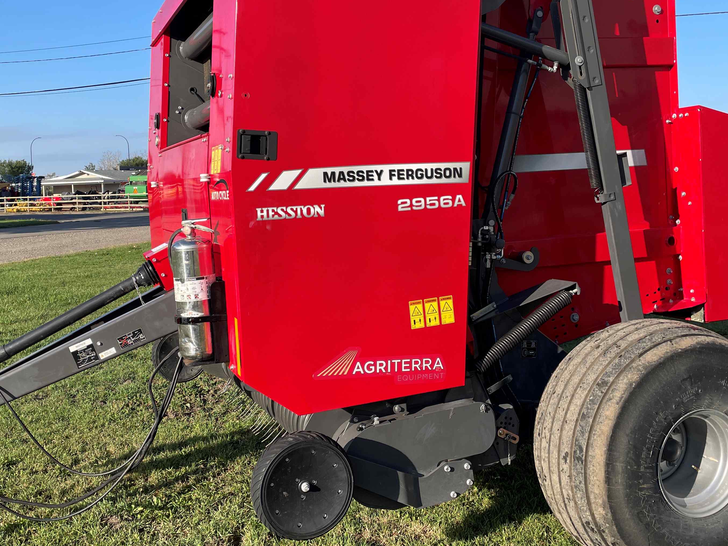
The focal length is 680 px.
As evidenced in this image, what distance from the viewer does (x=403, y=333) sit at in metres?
2.86

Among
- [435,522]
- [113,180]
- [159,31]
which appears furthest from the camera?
[113,180]

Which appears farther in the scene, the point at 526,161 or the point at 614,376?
the point at 526,161

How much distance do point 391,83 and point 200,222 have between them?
1.08 meters

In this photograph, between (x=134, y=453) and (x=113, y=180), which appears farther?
(x=113, y=180)

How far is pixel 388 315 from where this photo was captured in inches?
111

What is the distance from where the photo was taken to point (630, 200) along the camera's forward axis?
3.76 metres

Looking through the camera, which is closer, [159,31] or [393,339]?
[393,339]

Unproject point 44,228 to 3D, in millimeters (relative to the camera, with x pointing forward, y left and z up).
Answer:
(24716, 12022, 1660)

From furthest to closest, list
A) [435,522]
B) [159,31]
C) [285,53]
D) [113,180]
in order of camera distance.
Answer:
[113,180] > [159,31] > [435,522] > [285,53]

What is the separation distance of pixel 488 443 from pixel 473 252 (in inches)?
33.9

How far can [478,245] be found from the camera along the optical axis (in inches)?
128

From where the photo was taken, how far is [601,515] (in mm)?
2779

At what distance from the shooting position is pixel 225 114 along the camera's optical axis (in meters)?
2.56

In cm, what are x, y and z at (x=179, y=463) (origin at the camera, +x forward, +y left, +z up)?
(423, 114, -117)

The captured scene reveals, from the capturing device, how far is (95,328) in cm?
322

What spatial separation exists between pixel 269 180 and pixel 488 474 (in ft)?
7.71

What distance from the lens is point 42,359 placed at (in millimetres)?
3225

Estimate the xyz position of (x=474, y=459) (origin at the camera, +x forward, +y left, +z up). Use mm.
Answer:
(3173, -489, -828)

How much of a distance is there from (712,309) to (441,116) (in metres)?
2.10

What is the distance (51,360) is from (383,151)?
75.3 inches

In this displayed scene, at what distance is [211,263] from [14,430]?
9.41 feet

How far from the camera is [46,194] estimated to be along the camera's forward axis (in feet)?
242
